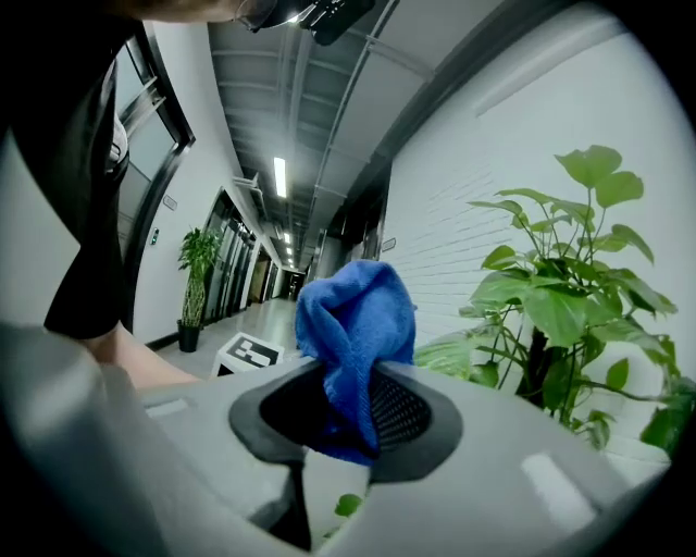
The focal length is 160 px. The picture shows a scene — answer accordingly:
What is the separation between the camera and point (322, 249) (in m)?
3.464

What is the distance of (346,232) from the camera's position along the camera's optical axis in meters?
3.772

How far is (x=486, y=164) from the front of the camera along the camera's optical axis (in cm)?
70.9

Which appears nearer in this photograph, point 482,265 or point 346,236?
point 482,265

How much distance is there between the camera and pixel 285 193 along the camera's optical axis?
3092mm

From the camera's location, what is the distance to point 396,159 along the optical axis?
1.960m

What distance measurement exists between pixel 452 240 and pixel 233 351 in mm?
1151

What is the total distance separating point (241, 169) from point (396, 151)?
3.024 m

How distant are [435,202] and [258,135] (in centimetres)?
279.4

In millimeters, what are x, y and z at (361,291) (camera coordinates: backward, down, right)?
(-104, 8, 7)

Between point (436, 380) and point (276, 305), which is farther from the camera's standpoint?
point (276, 305)

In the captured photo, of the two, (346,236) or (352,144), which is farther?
(346,236)

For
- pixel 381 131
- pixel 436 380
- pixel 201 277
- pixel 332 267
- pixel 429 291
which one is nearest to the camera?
pixel 436 380

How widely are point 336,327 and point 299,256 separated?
4773mm

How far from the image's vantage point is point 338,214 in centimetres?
389.3

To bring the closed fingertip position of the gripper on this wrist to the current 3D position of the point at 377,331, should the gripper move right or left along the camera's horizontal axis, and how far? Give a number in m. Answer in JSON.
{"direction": "right", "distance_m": 0.024}

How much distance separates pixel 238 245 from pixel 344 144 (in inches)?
142.37

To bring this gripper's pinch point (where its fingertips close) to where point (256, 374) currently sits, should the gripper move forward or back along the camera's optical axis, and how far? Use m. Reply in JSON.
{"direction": "back", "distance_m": 0.041}

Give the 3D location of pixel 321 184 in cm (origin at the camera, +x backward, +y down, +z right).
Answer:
(-257.2, -161.0, -49.4)

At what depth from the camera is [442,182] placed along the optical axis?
1.086 metres

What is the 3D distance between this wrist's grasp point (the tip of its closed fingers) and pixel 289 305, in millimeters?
4410

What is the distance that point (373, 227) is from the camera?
259.4 centimetres

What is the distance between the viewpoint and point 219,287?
10.726 feet

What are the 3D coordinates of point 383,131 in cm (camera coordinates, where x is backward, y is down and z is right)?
(-143.9, -162.9, 36.7)

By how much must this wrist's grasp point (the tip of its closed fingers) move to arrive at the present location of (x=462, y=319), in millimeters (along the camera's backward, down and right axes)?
(-660, 168, 610)

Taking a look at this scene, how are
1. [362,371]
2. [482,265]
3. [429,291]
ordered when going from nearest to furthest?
1. [362,371]
2. [482,265]
3. [429,291]

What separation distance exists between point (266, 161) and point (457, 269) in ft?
11.284
